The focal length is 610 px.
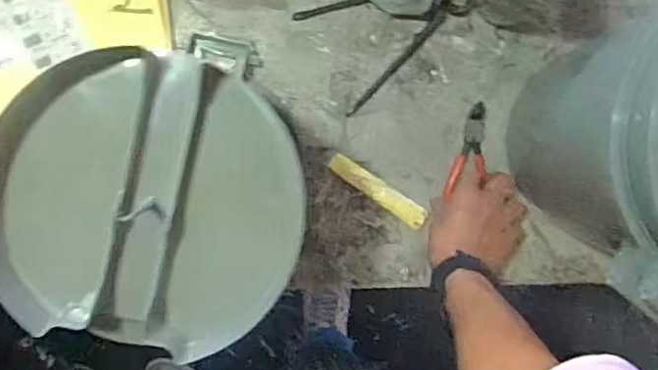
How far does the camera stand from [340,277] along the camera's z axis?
67.2cm

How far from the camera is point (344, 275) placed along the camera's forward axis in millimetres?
674

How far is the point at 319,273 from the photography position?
2.193ft

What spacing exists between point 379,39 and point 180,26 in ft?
0.696

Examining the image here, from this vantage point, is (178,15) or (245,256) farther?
(178,15)

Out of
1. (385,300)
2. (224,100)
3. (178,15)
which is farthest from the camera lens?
(385,300)

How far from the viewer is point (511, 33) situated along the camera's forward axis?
66.4 cm

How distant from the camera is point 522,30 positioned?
0.669 metres

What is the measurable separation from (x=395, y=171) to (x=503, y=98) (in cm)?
14.1

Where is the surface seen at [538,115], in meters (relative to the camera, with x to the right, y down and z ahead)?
(0.221, -0.073, 0.654)

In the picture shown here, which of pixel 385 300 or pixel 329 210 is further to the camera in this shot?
pixel 385 300

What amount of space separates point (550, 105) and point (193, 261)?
418 mm

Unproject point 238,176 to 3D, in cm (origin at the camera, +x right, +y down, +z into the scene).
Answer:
(-6.1, -0.6, 41.2)

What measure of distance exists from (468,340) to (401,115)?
11.61 inches

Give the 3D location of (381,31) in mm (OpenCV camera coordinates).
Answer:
(56, -163, 646)

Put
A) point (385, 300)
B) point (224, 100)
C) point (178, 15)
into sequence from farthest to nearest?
point (385, 300), point (178, 15), point (224, 100)

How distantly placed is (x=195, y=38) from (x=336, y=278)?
0.973 ft

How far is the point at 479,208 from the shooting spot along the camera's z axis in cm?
59.0

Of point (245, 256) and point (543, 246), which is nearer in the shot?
point (245, 256)

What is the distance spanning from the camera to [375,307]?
50.06 inches

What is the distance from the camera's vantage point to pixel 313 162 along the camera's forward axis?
65.9 cm

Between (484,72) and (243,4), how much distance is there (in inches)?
10.57

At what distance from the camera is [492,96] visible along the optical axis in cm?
66.6
